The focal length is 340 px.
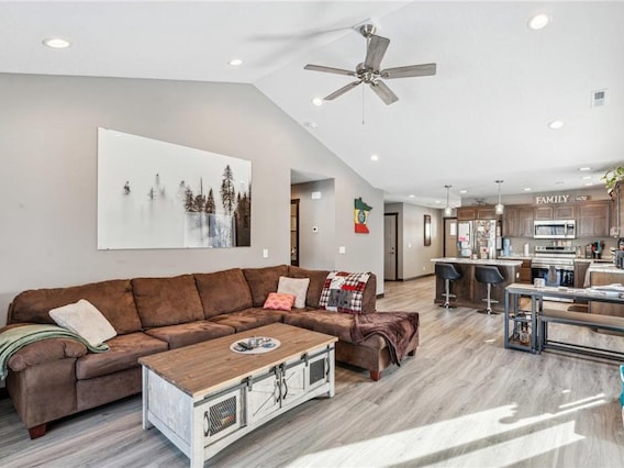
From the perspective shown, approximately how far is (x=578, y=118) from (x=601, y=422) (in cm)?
335

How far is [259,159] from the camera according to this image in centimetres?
491

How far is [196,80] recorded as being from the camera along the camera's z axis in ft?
13.6

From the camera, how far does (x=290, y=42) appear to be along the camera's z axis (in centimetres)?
336

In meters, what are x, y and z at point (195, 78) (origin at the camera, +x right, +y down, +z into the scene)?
(-1.38, -1.84, 4.05)

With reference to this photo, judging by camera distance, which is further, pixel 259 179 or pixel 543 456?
pixel 259 179

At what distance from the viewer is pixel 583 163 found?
488 cm

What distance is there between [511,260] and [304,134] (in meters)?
4.94

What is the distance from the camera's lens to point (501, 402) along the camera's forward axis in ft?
8.86

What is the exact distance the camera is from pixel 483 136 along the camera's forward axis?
4648mm

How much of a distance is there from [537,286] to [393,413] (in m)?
2.60

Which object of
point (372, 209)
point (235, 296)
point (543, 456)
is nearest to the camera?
point (543, 456)

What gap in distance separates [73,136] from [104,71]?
70 centimetres

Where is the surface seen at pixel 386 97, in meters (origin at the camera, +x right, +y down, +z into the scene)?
(0.73, -1.34, 3.29)

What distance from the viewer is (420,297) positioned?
294 inches

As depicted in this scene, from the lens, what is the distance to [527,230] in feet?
25.0

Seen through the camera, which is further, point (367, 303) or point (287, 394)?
point (367, 303)

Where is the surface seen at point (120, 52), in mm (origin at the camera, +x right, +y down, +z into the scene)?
(-1657, -1577, 3005)

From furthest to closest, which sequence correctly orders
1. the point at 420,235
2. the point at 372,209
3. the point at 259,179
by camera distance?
the point at 420,235
the point at 372,209
the point at 259,179

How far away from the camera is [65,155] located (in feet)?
10.7

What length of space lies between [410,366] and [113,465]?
8.69ft

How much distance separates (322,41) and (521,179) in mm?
4924

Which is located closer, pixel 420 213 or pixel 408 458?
pixel 408 458
